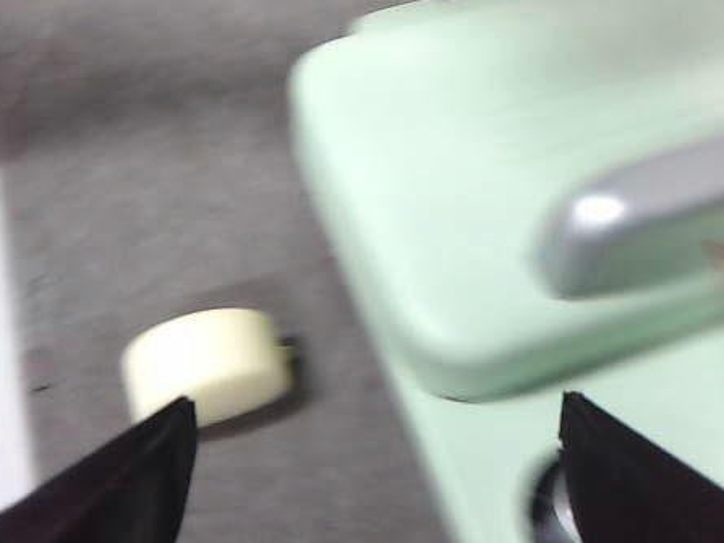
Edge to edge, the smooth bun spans 4.6 centimeters.
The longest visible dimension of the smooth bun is 6.5 centimeters.
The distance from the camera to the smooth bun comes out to 28.6 centimeters.
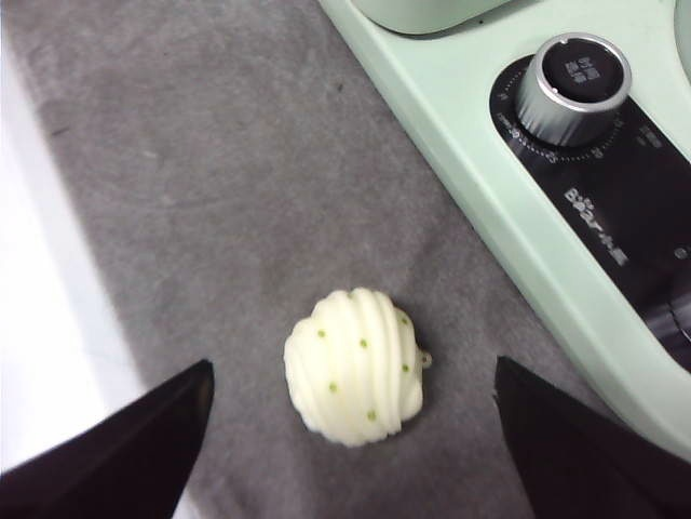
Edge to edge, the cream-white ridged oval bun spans 4.9 centimeters.
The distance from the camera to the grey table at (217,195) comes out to 22.9 centimeters.
